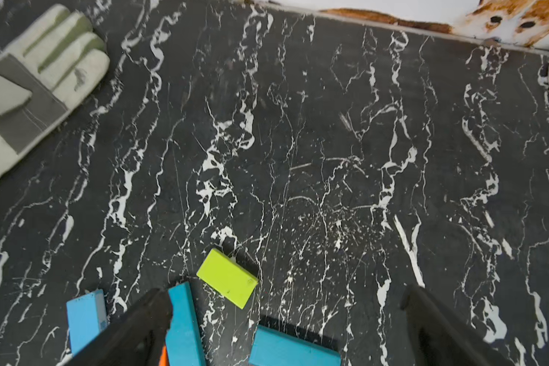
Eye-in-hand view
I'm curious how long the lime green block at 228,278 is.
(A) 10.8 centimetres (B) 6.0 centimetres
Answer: B
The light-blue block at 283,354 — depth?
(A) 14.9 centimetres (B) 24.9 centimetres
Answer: B
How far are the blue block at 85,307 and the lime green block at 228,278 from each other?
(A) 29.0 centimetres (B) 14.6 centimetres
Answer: B
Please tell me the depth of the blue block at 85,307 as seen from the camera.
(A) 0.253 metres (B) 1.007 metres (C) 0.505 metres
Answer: A
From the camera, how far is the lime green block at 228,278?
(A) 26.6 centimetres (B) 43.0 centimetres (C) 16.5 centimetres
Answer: A
